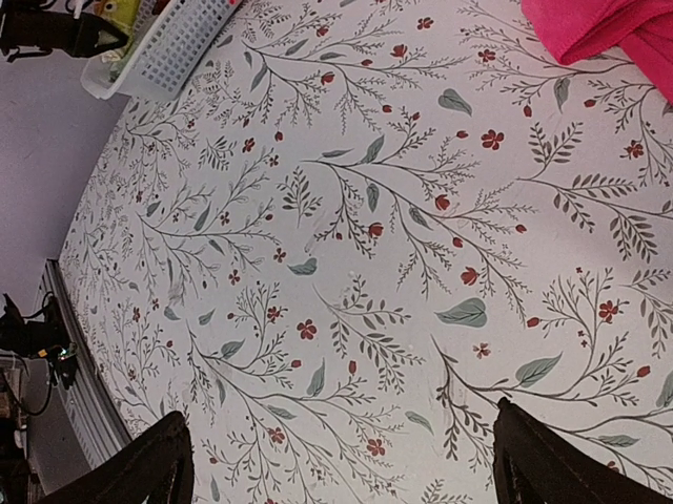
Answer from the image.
From the camera, how far is pixel (x=404, y=91)?
About 10.9 inches.

Taking depth into account, what's the distance between pixel (x=306, y=437) and pixel (x=225, y=289)?
Close to 6.0 inches.

Guess how far pixel (x=306, y=437) is from the lens.
Roughly 10.1 inches from the viewpoint.

Note to self: check how much farther pixel (x=79, y=60) is from the camera than pixel (x=348, y=450).
Just about 9.7 inches.

Please determine how far apart pixel (x=348, y=450) and pixel (x=578, y=184) are.
Looks like 9.8 inches.

which is nearer, pixel (x=225, y=289) or pixel (x=578, y=184)
Closer: pixel (x=578, y=184)

